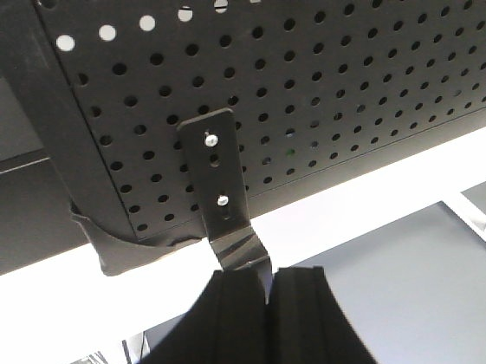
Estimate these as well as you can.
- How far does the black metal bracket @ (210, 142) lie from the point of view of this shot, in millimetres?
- Around 219 millimetres.
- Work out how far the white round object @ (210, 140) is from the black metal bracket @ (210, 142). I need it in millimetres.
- It comes to 1 millimetre.
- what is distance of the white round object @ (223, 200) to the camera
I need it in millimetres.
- Depth: 250 millimetres.
